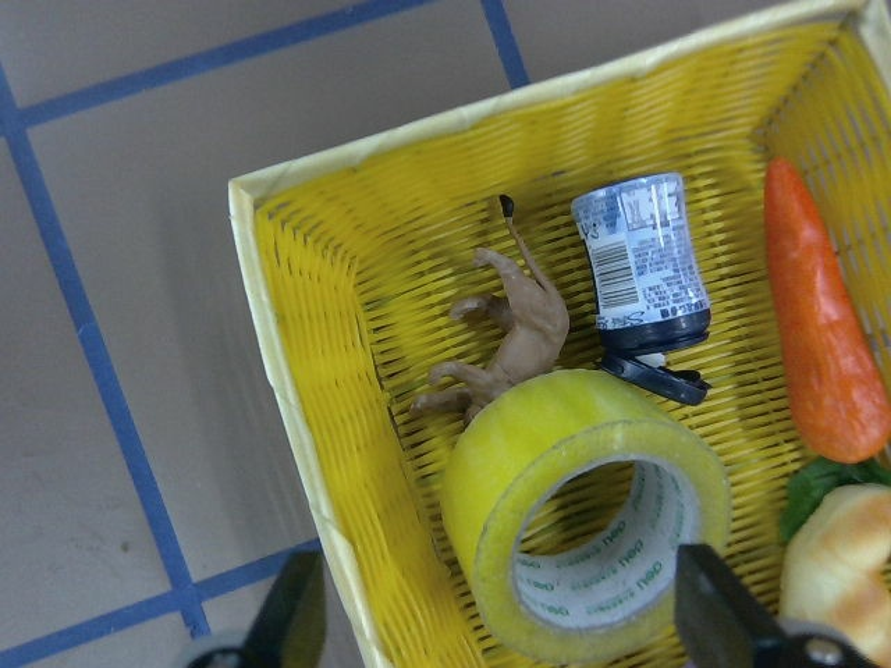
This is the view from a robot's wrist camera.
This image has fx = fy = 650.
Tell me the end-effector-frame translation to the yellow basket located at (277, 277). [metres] 0.080 metres to the left, then 0.069 metres up, then 0.107 metres forward
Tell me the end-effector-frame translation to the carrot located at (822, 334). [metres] 0.151 metres to the right, then 0.044 metres up, then 0.128 metres forward
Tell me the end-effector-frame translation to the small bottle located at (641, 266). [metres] 0.068 metres to the right, then 0.073 metres up, then 0.117 metres forward
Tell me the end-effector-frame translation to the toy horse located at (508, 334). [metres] 0.015 metres to the right, then 0.043 metres up, then 0.133 metres forward
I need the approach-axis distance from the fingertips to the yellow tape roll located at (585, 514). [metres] 0.145 metres
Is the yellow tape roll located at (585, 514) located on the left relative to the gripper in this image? No
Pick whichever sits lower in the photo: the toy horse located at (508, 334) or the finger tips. The finger tips
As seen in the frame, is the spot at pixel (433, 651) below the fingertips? Yes
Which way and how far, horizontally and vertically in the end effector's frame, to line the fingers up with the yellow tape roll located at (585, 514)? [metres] 0.053 metres to the right, then 0.045 metres down
